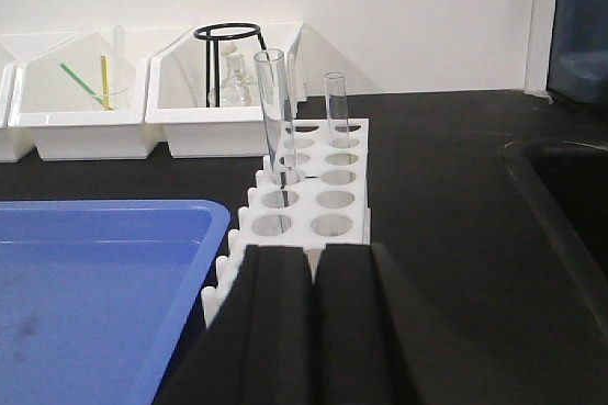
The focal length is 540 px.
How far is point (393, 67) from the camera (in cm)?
78.5
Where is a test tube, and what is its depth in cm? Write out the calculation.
Pixel: (335, 82)
Edge pixels: (333, 73), (340, 147)
Span in pixels = sqrt((340 - 333)^2 + (147 - 73)^2) = 74 px
Actual span ≈ 5.5 cm
Distance = focal length * actual span / span in pixels = 540 * 5.5 / 74 = 40.1 cm
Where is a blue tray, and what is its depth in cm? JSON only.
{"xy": [78, 289], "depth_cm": 41.7}
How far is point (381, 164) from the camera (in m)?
0.58
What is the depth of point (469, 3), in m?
0.74
